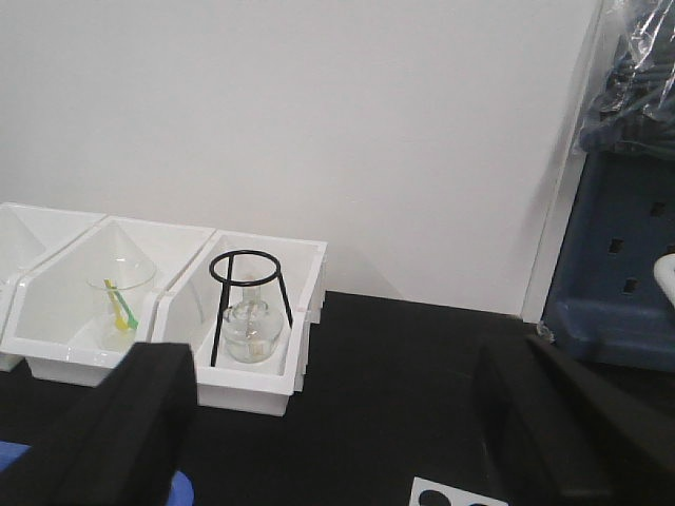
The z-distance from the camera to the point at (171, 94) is 71.0 cm.
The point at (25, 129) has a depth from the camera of 76.2 cm.
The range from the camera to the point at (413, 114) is 67.5 cm.
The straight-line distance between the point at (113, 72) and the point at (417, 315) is 53.5 cm.
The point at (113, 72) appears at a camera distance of 70.8 cm.
